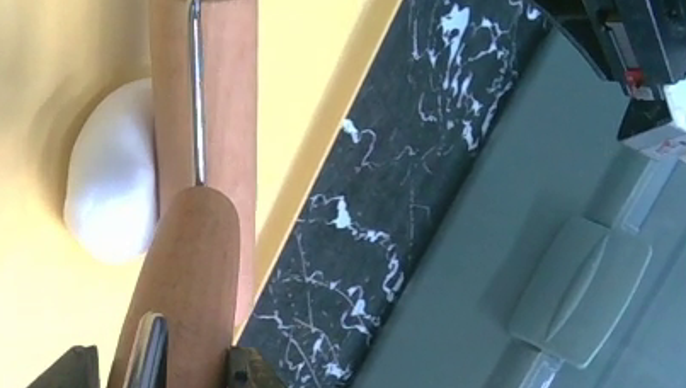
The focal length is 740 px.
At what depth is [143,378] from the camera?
0.092 meters

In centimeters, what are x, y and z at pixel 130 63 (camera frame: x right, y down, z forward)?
(-6.6, -4.1, 22.6)

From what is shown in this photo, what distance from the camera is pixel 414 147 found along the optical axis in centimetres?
47.3

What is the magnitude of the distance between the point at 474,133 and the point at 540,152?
0.046 m

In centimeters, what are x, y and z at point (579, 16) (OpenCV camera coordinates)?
(9.0, -6.9, 32.2)

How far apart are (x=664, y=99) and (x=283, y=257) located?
0.178 metres

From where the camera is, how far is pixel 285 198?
0.337 metres

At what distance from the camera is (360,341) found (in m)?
0.545

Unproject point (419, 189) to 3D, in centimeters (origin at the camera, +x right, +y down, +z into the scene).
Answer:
(4.8, -0.2, 51.5)

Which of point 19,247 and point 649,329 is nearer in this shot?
point 19,247

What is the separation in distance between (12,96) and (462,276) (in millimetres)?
406

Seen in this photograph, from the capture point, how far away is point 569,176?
0.542 m

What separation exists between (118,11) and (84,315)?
4.25 inches

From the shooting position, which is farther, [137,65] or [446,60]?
[446,60]

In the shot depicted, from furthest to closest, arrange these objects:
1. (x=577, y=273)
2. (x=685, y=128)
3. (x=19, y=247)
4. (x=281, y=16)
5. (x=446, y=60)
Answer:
(x=577, y=273)
(x=446, y=60)
(x=685, y=128)
(x=281, y=16)
(x=19, y=247)

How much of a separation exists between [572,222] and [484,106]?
10.0cm

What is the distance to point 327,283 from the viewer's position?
0.443m

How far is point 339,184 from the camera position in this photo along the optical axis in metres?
0.403

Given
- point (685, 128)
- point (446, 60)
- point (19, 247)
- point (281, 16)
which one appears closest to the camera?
point (19, 247)

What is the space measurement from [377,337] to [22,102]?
0.407 m

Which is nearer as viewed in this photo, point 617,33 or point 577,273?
point 617,33

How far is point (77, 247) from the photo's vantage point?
0.773 ft

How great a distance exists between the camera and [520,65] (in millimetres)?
583
